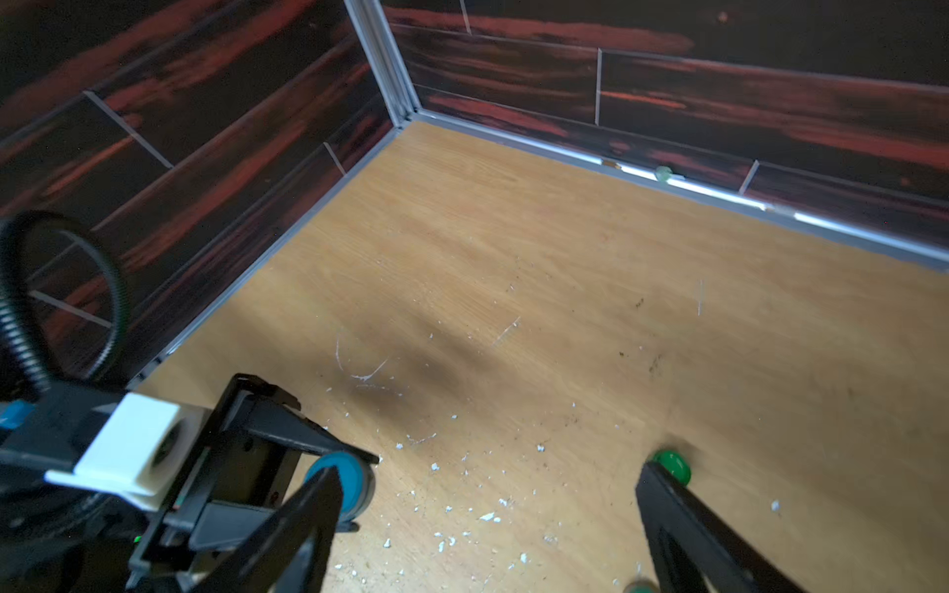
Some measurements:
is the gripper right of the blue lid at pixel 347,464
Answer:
Yep.
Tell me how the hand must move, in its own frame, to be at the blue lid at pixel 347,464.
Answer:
2.9 inches left, 2.9 inches down and 2.4 inches forward.
